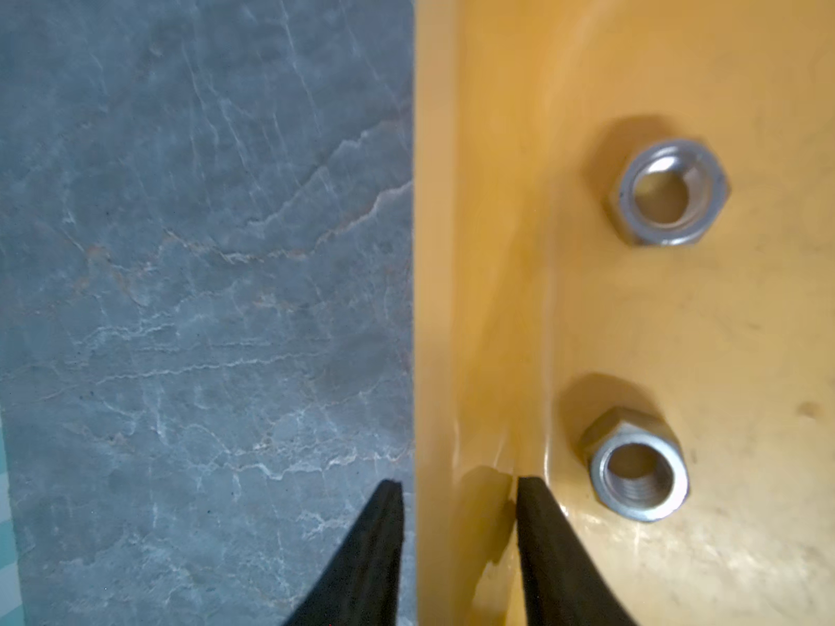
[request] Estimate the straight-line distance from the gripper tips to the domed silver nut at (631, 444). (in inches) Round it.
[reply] 2 inches
